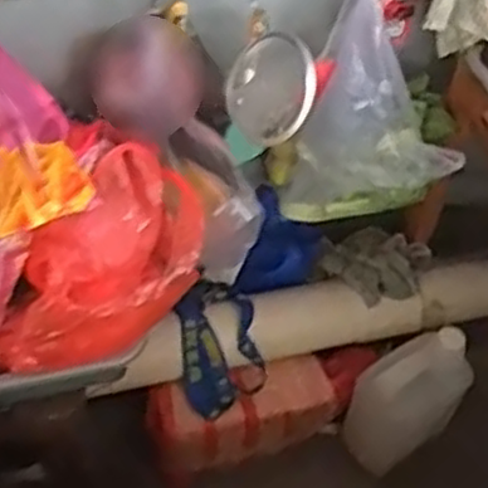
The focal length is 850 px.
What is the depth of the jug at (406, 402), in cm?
144.2
